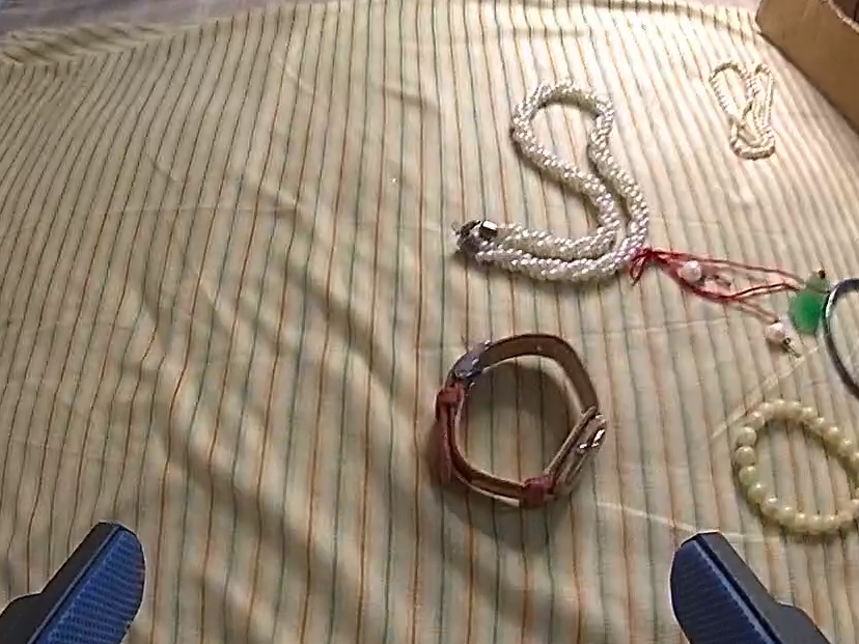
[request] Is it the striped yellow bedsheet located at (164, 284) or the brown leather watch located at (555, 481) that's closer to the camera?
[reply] The brown leather watch is closer to the camera.
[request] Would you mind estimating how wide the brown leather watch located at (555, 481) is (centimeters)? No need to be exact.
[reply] Probably around 6 centimeters.
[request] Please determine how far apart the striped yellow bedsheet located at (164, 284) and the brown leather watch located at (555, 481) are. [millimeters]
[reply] Close to 174 millimeters.
